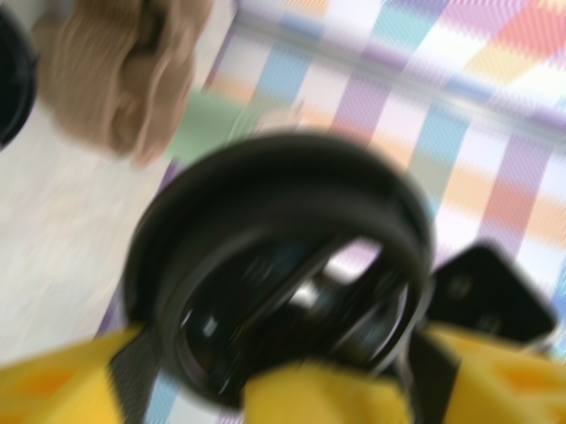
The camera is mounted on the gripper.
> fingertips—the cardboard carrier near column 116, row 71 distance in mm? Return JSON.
{"answer_mm": 230}
